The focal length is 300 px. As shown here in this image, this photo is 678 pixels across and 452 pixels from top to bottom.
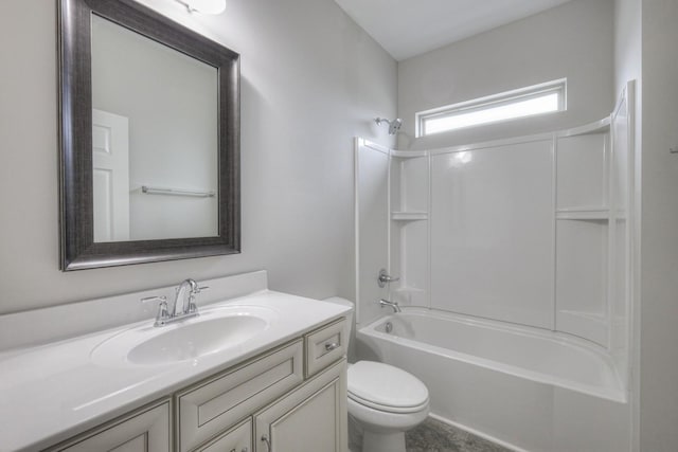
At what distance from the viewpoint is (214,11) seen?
4.00ft

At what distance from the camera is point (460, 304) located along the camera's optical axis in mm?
2541

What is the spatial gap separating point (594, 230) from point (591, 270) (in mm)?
274

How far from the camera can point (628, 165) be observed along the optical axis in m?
1.39

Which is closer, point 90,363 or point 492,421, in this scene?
point 90,363

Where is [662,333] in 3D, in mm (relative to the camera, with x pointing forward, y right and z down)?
(1198, 1299, 434)

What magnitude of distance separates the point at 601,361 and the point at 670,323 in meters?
0.84

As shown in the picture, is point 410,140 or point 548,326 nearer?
point 548,326

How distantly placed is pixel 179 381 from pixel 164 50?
119cm

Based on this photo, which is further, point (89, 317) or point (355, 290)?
point (355, 290)

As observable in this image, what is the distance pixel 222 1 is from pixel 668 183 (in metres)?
1.93

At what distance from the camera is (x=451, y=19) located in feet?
7.34

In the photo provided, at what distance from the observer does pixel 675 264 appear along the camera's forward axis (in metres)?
1.18

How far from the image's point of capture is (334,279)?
2023mm

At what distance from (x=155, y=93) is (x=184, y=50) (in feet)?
0.75

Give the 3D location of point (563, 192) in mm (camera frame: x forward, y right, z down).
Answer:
(2123, 1593, -241)

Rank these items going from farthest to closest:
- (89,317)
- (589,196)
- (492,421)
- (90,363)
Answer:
1. (589,196)
2. (492,421)
3. (89,317)
4. (90,363)

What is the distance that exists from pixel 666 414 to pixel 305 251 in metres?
1.73

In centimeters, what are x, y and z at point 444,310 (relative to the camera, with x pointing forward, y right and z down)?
(262, 92, 74)

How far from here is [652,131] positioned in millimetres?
1212

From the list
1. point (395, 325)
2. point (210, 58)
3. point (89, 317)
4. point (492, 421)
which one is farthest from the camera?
point (395, 325)

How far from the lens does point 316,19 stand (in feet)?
6.18

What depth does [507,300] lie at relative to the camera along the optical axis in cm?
233
